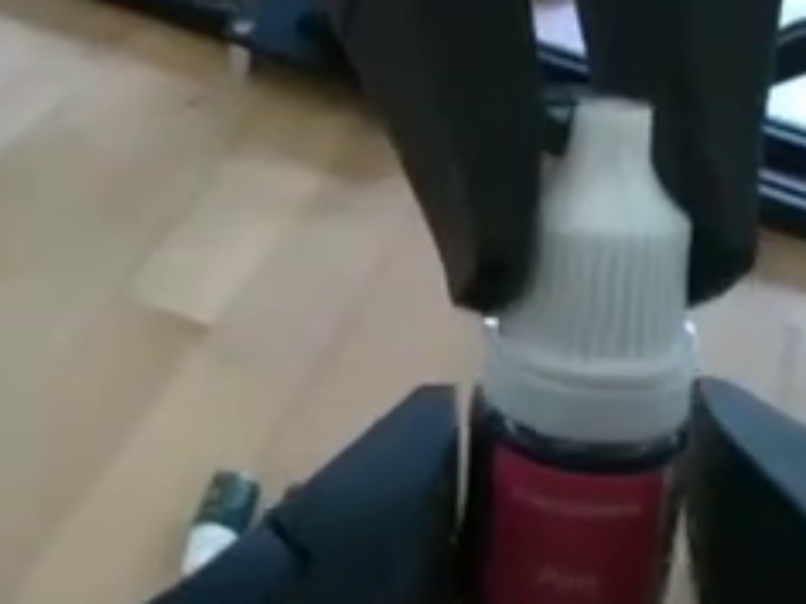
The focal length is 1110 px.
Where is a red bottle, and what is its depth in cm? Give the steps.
Position in the image: (568, 503)
Opposite edges: (482, 380), (689, 402)
Size in pixels = sqrt((689 - 482)^2 + (402 - 380)^2) = 208 px
Physical size ≈ 1.8 cm
Depth = focal length * physical size / size in pixels = 1110 * 1.8 / 208 = 9.6 cm
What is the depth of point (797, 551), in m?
0.07
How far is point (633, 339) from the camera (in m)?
0.09
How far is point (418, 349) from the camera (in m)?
0.48
